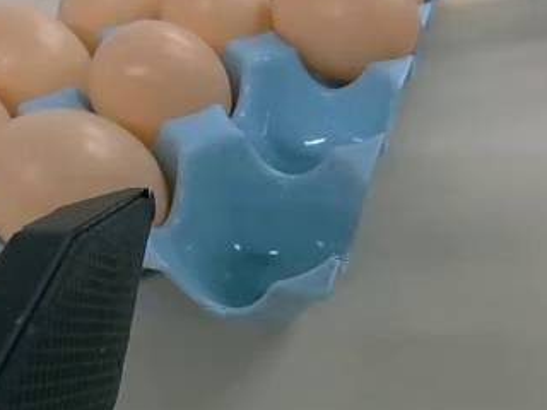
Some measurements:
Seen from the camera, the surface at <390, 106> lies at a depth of 21.1 centimeters.
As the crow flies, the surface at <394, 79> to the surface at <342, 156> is 4.6 centimeters.
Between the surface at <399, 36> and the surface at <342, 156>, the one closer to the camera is the surface at <342, 156>.
